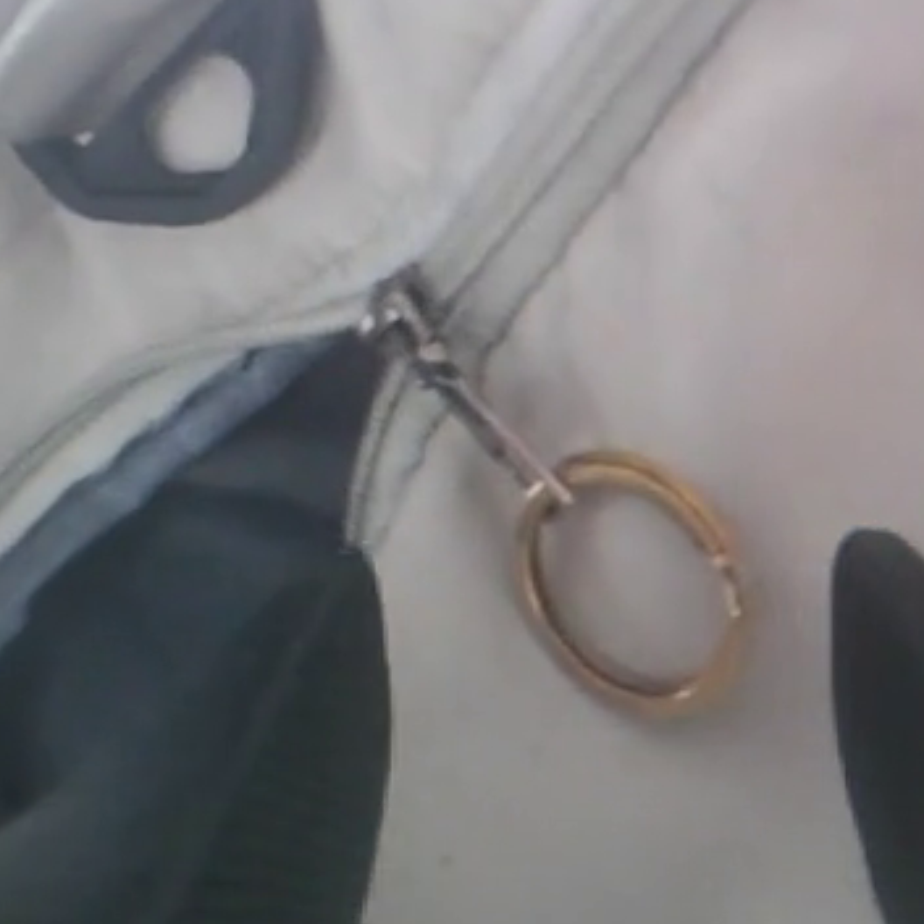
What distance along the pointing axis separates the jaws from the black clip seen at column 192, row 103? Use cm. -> About 6.0 cm
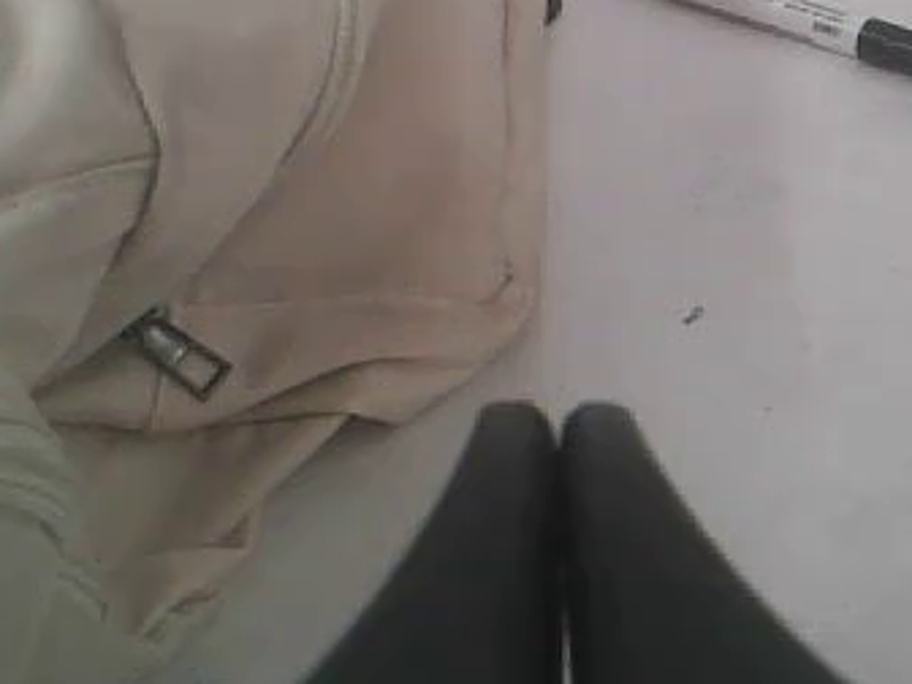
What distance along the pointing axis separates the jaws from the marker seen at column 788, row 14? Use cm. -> About 33.1 cm
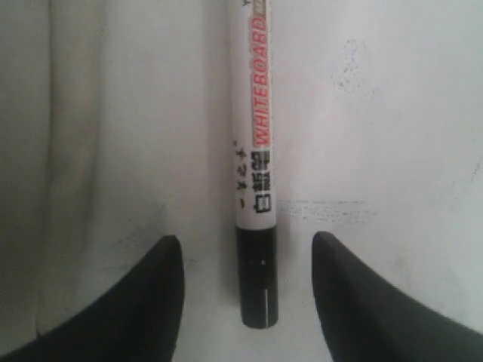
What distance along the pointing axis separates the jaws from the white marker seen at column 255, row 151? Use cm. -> About 1.4 cm
